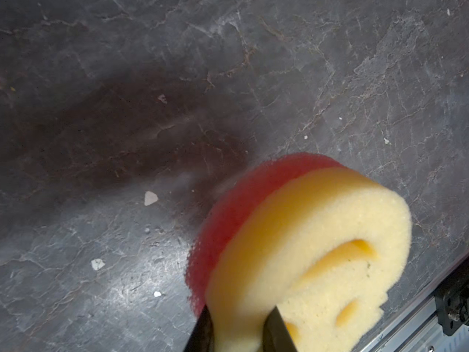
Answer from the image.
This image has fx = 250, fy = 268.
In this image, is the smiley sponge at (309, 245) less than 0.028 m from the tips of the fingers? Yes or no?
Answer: no
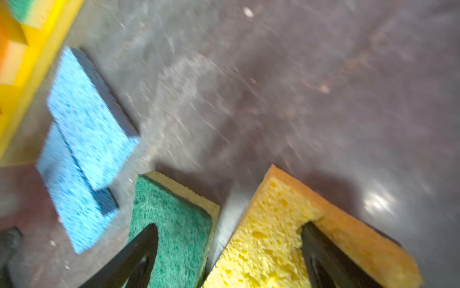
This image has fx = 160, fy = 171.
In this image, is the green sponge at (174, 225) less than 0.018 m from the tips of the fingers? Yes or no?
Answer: no
